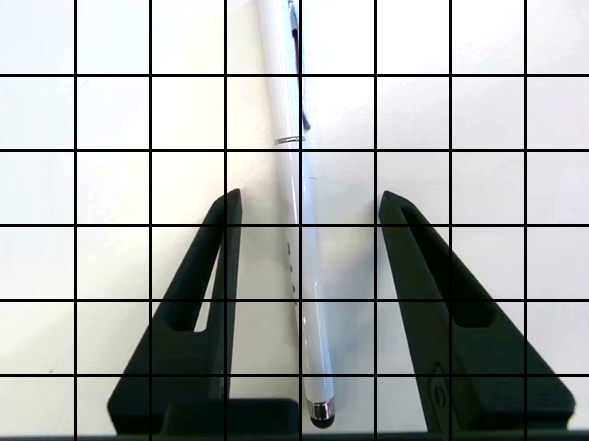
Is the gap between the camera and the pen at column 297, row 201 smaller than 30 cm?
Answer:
yes
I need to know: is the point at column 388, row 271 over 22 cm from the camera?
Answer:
no
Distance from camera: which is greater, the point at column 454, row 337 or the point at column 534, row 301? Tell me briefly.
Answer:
The point at column 534, row 301 is further.
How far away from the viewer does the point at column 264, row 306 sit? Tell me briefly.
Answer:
It's about 15.7 cm away.
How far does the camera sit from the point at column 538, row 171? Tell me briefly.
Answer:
I'd say 15.1 cm.
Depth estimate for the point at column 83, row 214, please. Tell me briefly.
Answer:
Its depth is about 15.0 cm.
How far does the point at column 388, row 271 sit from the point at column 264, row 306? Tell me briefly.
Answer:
5.1 cm or so.
